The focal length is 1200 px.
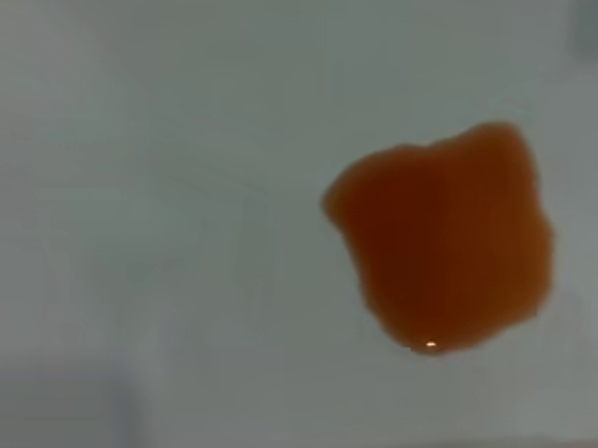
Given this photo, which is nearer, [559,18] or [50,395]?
[50,395]

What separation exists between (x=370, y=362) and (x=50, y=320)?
0.067m

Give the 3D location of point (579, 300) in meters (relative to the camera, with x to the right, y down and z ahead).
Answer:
(0.062, 0.017, 0.268)

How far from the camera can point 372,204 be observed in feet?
0.873

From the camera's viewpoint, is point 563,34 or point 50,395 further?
point 563,34

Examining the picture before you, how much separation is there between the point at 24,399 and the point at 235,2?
101mm

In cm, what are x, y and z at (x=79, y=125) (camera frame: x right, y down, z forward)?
(-4.8, -2.2, 26.1)

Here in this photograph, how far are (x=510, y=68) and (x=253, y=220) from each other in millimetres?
72

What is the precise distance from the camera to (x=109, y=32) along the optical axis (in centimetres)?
26.8

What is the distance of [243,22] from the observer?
0.900ft

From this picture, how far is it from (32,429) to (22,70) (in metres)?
0.078

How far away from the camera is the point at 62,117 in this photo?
0.261 meters

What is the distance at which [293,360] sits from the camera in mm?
253

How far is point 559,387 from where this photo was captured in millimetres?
261

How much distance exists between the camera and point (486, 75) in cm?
28.0

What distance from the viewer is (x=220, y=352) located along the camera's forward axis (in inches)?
9.90

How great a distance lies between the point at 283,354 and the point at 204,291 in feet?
0.070

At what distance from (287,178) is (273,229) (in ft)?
0.041

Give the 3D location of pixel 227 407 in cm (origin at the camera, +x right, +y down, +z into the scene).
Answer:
(-1.5, 3.8, 24.8)

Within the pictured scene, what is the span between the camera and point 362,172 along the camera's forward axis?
268 millimetres
